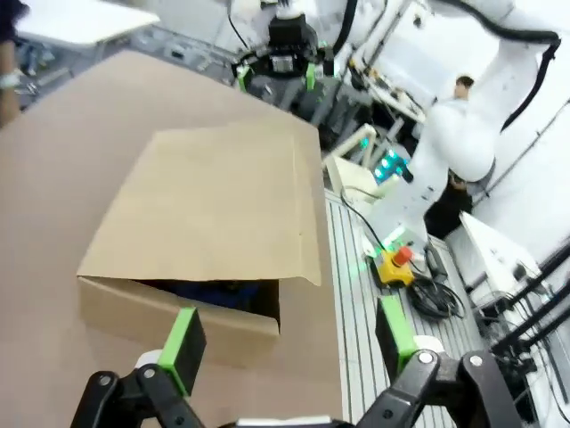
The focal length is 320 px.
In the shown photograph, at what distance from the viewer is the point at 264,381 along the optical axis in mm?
322

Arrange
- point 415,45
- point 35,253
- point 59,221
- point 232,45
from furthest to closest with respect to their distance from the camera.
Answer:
point 232,45 → point 415,45 → point 59,221 → point 35,253

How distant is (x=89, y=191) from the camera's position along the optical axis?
381 millimetres

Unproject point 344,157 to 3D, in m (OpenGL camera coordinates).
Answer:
(0.253, 0.270, -1.385)

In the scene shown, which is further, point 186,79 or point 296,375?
point 186,79

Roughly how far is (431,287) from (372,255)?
18.9cm

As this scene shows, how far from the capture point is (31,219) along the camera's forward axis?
0.306 meters

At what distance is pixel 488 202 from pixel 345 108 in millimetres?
1545

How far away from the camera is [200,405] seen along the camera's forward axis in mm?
272

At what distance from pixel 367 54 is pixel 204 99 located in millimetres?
2339

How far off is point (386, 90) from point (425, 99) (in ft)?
1.208

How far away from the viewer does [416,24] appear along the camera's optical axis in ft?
7.171

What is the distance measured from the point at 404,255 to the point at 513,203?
7.607 feet

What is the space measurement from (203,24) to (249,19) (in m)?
3.547

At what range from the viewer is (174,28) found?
323.3 cm

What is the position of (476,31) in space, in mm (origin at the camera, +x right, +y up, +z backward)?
(1685, 1656, -2164)

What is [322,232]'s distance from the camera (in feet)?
1.812

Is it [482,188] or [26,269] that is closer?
[26,269]

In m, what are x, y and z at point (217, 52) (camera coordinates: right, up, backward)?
(-0.814, 1.976, -3.428)

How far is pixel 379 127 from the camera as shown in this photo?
2.541 m

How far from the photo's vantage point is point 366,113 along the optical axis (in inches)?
92.61

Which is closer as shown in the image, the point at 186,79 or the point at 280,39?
the point at 280,39

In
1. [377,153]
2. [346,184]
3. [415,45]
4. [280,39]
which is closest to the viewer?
[280,39]
